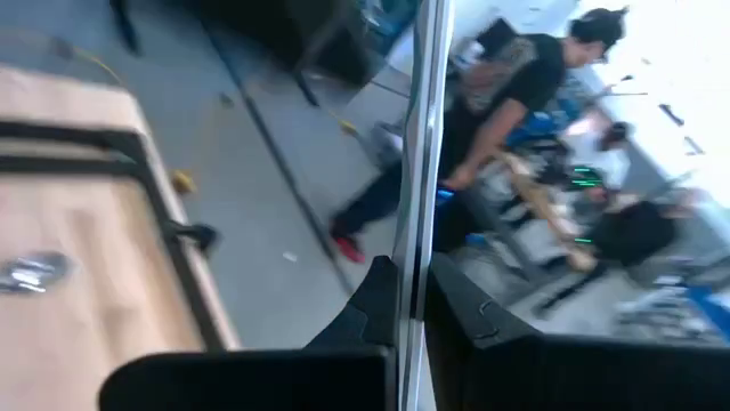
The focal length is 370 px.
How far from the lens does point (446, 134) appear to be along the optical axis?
1783 millimetres

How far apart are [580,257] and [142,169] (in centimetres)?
271.3

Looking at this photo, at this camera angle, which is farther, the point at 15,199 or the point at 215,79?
the point at 215,79

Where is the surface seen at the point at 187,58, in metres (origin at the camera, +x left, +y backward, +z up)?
(1.171, -2.323, 0.928)

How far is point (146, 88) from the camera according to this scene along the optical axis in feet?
6.290

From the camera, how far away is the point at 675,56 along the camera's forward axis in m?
2.884

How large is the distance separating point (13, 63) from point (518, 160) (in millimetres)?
3029

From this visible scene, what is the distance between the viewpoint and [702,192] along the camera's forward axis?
294.4 centimetres

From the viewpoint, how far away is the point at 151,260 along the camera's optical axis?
48.5 cm

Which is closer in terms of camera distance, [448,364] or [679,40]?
[448,364]

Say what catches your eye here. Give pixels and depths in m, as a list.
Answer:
- thin metal utensil [415,136]: 0.096 m

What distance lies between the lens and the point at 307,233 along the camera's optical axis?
208.1cm

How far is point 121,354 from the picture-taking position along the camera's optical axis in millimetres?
401

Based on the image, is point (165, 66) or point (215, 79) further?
point (215, 79)

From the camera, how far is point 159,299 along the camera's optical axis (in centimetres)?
46.3

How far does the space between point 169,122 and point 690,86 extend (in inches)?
145.68

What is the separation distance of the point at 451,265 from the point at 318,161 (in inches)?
101.74

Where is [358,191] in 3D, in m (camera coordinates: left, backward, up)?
(0.105, -2.750, 0.108)
